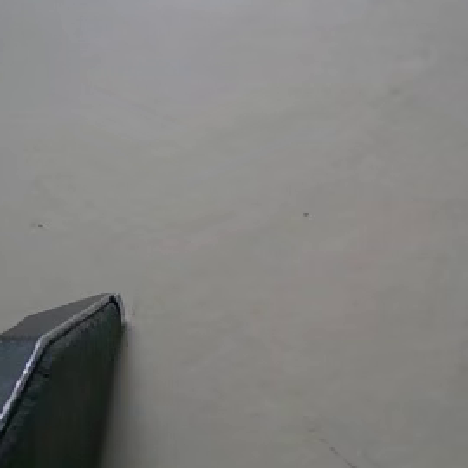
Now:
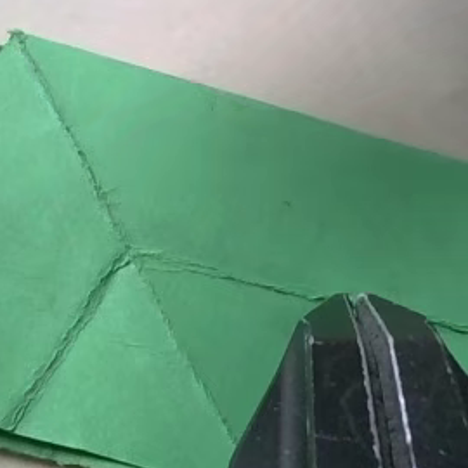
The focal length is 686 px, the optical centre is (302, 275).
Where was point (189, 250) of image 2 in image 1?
out of view
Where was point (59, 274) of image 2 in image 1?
out of view
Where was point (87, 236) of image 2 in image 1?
out of view
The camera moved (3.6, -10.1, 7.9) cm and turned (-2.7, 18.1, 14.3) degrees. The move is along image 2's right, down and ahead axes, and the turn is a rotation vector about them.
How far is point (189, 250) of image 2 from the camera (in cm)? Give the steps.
Match in image 1: out of view, so can't triangulate
Depth by eye ≈ 10.8 cm
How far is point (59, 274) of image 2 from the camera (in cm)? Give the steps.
Match in image 1: out of view, so can't triangulate
Depth by eye ≈ 10.2 cm
